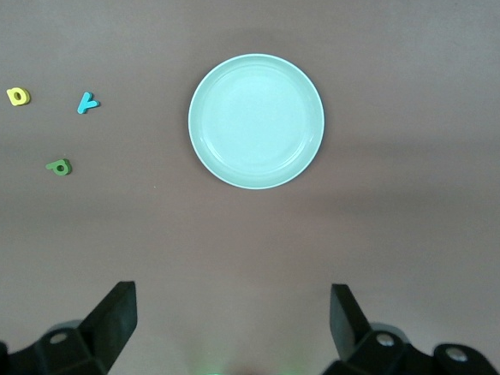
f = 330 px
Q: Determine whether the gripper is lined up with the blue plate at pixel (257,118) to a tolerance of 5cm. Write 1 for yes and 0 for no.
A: 0
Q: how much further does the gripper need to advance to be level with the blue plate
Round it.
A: about 35cm
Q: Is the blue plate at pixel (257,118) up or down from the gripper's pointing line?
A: up
